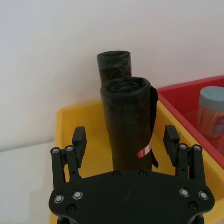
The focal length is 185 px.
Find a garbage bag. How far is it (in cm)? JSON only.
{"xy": [126, 126], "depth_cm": 16.6}
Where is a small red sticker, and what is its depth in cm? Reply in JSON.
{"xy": [144, 150], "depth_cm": 18.9}
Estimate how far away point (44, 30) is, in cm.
27.7
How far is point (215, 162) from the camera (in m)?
0.198
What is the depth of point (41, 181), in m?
0.279
